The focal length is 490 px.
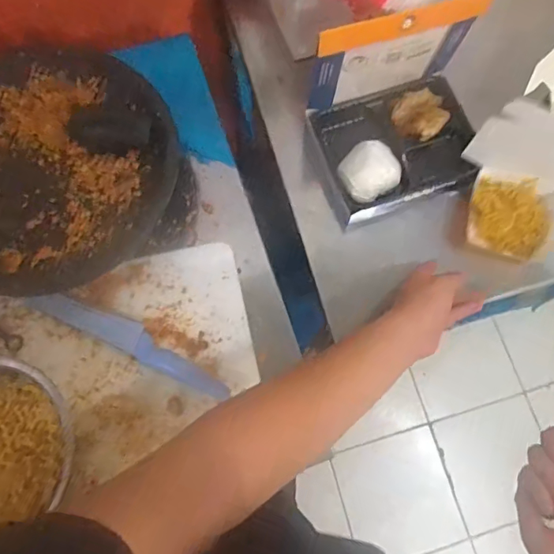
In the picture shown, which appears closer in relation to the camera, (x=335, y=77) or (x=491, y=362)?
(x=335, y=77)

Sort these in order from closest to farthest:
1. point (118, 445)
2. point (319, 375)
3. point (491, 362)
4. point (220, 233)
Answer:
point (319, 375) → point (118, 445) → point (220, 233) → point (491, 362)

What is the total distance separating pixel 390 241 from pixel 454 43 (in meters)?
0.27

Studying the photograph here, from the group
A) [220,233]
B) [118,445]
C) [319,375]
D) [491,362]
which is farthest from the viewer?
[491,362]

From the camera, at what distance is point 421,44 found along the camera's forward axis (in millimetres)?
586

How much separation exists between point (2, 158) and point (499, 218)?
657 millimetres

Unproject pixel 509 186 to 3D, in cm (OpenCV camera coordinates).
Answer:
(31.2, -12.2, 63.8)

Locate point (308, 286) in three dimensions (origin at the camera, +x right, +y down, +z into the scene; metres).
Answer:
(0.043, 0.012, 0.659)

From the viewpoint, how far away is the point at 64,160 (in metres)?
0.64

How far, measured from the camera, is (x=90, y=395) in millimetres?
602

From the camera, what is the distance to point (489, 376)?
51.87 inches

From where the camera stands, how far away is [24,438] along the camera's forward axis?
53.4cm

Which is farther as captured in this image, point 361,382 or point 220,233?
point 220,233

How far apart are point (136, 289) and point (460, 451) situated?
41.51 inches

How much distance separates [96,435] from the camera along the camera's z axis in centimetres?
59.1

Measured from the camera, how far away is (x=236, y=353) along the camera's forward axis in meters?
0.61

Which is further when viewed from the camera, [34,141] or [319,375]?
[34,141]

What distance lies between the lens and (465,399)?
1.33 m

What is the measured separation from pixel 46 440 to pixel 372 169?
0.49 meters

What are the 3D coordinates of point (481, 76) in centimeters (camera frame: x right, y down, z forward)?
(44.7, -43.8, 102.1)

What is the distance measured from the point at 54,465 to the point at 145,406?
0.11 metres

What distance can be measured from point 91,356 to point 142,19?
24.00 inches

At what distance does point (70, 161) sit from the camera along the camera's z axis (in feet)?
2.08
